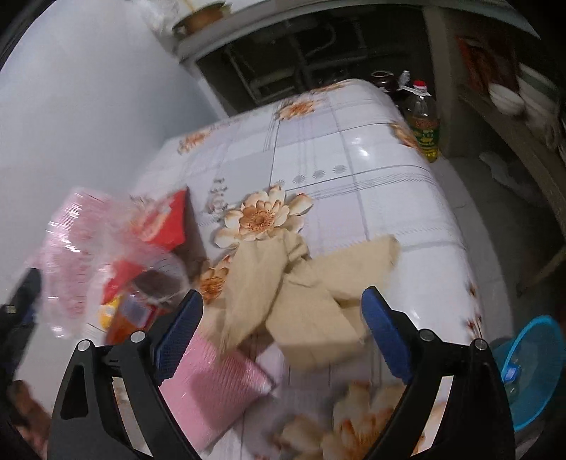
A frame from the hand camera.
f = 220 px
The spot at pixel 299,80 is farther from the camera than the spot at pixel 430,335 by 961mm.
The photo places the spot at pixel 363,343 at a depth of 127mm.
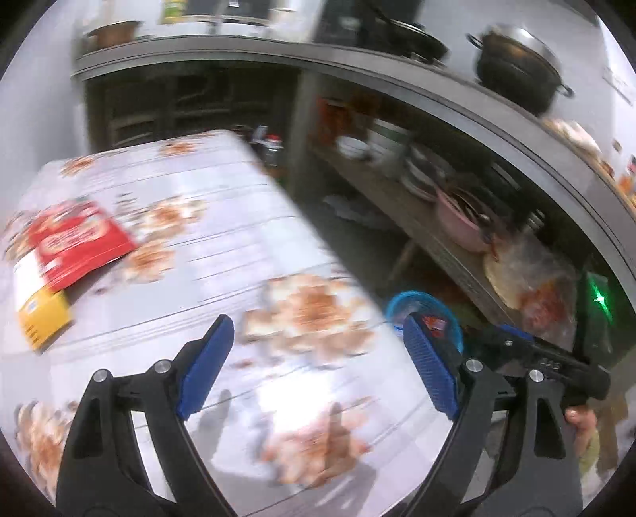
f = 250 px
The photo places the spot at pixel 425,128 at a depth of 917mm.
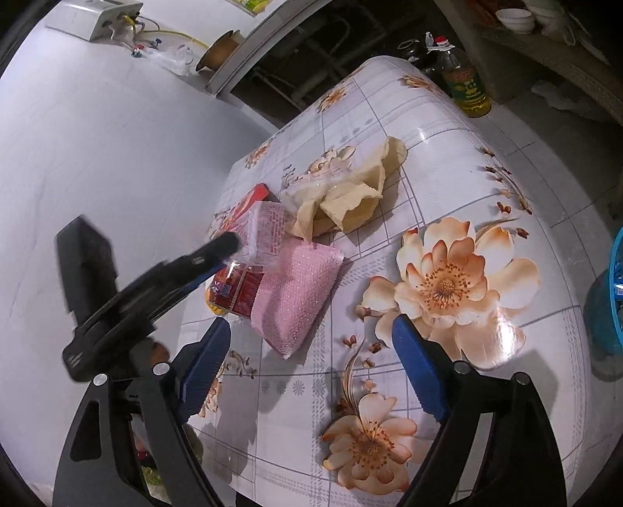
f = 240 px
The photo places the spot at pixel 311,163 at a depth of 359mm.
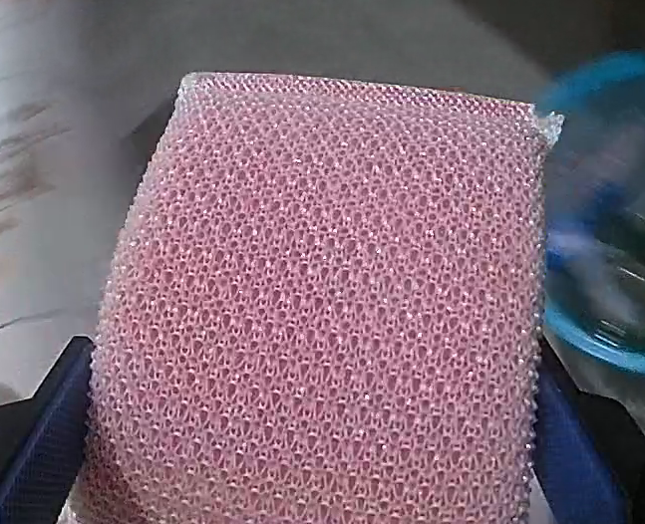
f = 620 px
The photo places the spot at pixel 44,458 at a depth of 86mm.
